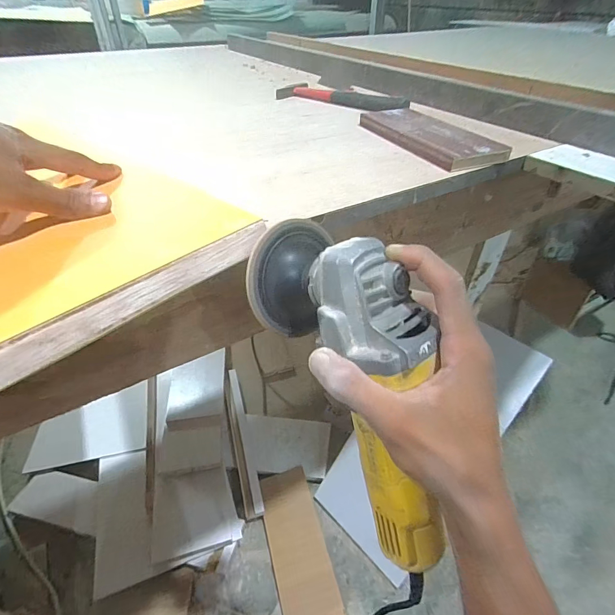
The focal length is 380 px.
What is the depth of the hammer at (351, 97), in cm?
62.6
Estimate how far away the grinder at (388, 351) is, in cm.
26.4
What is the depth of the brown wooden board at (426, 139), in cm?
47.3
